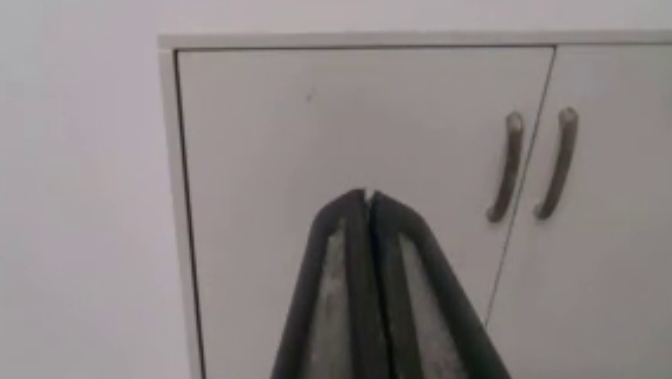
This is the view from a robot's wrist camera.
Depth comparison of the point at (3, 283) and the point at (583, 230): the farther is the point at (3, 283).
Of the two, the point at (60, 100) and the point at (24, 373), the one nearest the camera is the point at (60, 100).
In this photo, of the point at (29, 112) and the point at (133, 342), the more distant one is the point at (133, 342).
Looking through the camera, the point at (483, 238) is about 56.7 cm away.
